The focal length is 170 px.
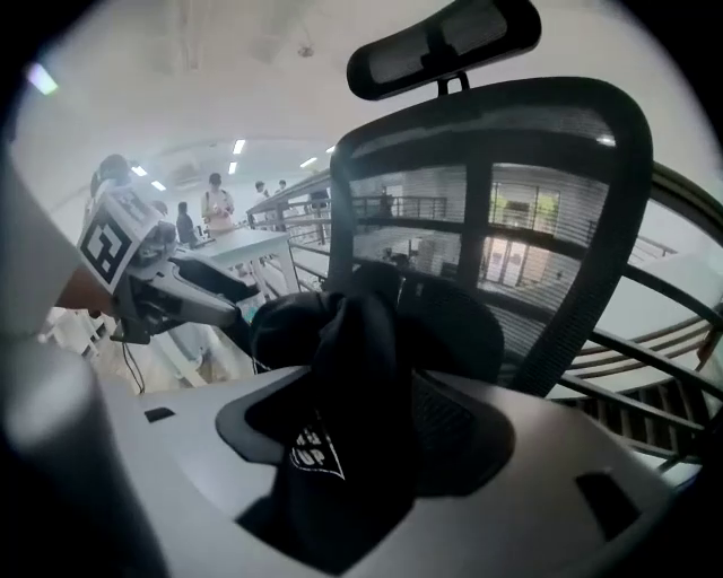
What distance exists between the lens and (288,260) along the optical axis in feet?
2.771

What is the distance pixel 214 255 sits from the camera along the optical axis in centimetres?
57.1

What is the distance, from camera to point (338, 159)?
345 millimetres

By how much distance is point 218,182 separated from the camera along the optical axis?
1.917 meters

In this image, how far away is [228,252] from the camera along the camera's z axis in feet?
2.002

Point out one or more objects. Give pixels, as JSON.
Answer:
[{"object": "bag", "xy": [340, 396]}]

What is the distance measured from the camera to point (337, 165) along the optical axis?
349mm

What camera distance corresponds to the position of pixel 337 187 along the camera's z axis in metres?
0.365

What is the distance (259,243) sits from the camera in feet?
2.301
